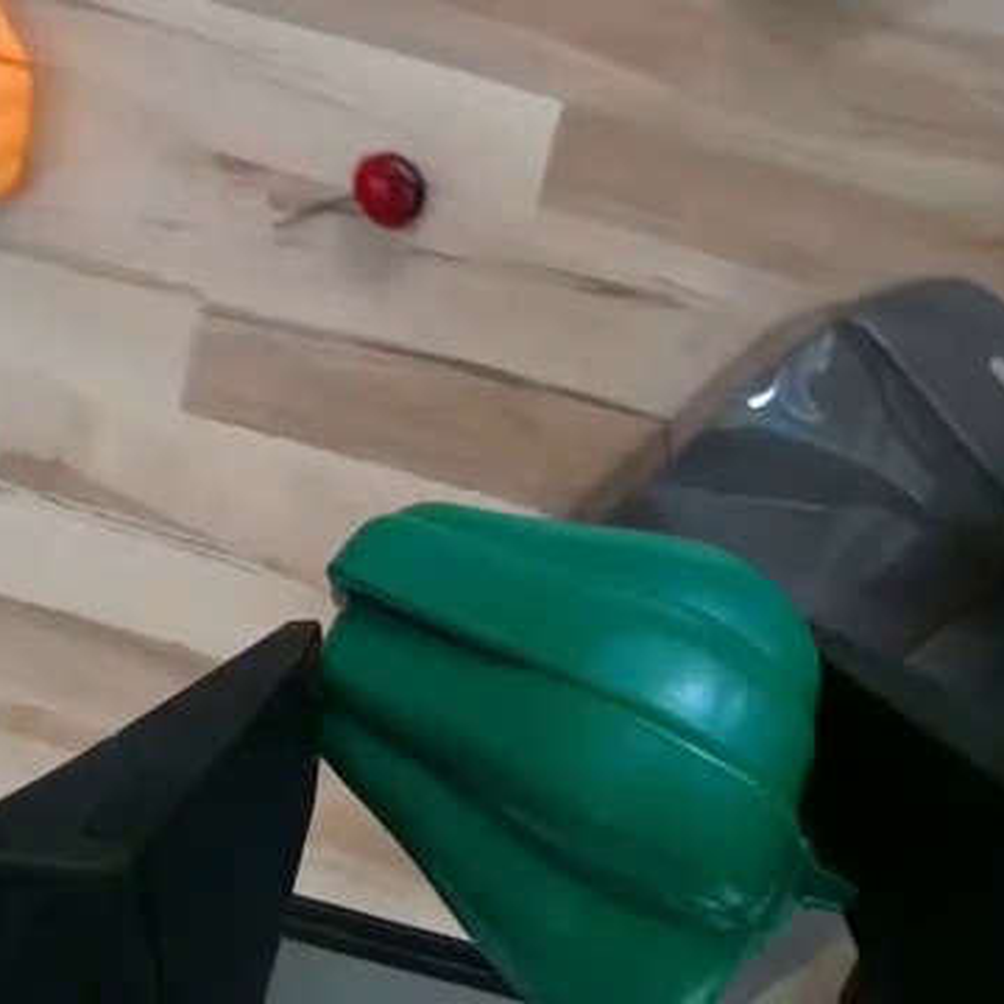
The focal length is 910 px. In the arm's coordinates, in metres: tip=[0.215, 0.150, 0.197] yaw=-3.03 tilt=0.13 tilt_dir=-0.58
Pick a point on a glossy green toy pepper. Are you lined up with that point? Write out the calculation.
Glossy green toy pepper: at (573, 665)
Spot straight below the gripper: (561, 658)
Gap right in the image ≈ 0.001 m
Gap up in the image ≈ 0.011 m
Image right, in the arm's axes = (cos(yaw), sin(yaw)) = (cos(-3.03), sin(-3.03)) = (-0.994, -0.111)
Image up, in the arm's axes = (-sin(yaw), cos(yaw)) = (0.111, -0.994)
Move = gap right × image right + gap up × image up = 0.001 × (-0.994, -0.111) + 0.011 × (0.111, -0.994) = (0.000, -0.011) m
Target = tip + move = (0.215, 0.150) + (0.000, -0.011) = (0.215, 0.139) m
Length of the move = √(0.000² + (-0.011)²) = 0.011 m
Lined up (within 0.02 m)? 0.011 < 0.02, so yes
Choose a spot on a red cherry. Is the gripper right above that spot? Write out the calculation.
Red cherry: at (386, 177)
Spot straight below the gripper: (561, 658)
Gap right in the image ≈ -0.058 m
Gap up in the image ≈ 0.069 m
Image right, in the arm's axes = (cos(yaw), sin(yaw)) = (cos(-3.03), sin(-3.03)) = (-0.994, -0.111)
Image up, in the arm's axes = (-sin(yaw), cos(yaw)) = (0.111, -0.994)
Move = gap right × image right + gap up × image up = -0.058 × (-0.994, -0.111) + 0.069 × (0.111, -0.994) = (0.065, -0.062) m
Target = tip + move = (0.215, 0.150) + (0.065, -0.062) = (0.280, 0.088) m
Length of the move = √(0.065² + (-0.062)²) = 0.090 m
Lined up (within 0.02 m)? 0.090 ≥ 0.02, so no
